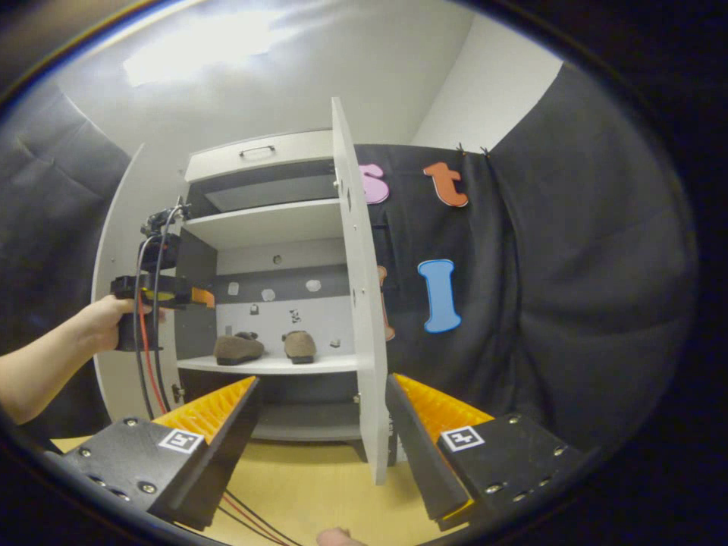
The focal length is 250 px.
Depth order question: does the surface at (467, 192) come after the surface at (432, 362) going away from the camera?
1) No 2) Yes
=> 2
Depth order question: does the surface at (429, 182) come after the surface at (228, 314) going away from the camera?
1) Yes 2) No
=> 1
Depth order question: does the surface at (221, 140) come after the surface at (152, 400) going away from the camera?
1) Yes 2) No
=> 1
